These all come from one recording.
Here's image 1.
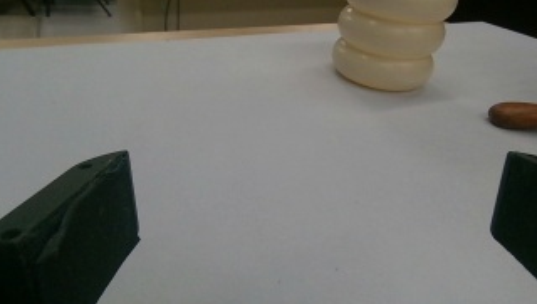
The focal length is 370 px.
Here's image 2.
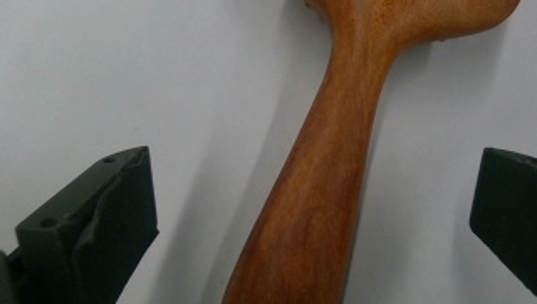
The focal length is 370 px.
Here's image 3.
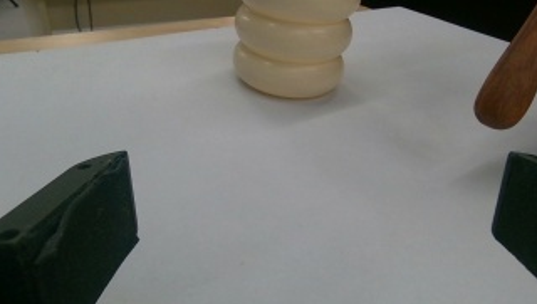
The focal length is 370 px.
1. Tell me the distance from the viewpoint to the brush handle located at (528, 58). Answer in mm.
217 millimeters
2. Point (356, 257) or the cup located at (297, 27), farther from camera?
the cup located at (297, 27)
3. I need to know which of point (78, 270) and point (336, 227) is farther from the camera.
point (336, 227)
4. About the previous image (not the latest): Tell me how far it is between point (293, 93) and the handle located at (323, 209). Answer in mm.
52 millimeters
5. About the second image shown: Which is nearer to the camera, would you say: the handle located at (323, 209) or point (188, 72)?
the handle located at (323, 209)
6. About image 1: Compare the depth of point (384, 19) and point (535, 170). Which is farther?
point (384, 19)
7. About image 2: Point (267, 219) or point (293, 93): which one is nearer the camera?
point (267, 219)
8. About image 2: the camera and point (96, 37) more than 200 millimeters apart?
no
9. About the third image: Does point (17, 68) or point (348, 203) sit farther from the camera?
point (17, 68)
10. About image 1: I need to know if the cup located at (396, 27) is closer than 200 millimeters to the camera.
no
